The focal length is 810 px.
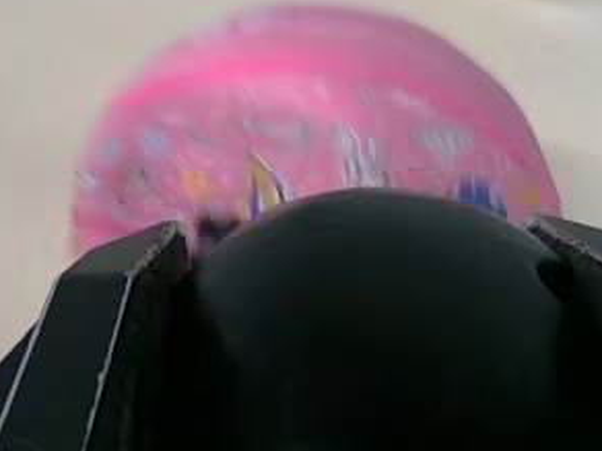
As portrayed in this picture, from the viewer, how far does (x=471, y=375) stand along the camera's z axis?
7.2cm

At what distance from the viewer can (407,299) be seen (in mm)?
76

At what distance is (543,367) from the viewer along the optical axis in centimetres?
7.5

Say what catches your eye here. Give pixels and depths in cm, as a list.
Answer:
- rounded black T-handle (374, 373): 7.1 cm

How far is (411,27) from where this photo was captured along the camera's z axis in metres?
0.275

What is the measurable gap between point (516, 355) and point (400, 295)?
1.2cm

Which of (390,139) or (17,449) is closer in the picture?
(17,449)

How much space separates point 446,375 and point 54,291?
0.036 metres

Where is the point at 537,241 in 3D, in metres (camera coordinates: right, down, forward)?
(0.026, 0.002, 0.088)

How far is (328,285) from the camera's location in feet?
0.256

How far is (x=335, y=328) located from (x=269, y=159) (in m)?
0.172

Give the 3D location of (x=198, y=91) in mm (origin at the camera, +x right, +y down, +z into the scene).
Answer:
(-33, -44, 260)

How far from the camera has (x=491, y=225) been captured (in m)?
0.088

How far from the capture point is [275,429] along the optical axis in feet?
0.231

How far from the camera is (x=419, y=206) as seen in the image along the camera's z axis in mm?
89

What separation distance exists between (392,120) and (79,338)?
190mm

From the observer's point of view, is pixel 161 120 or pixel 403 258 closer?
pixel 403 258

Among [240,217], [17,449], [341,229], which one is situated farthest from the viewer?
[240,217]
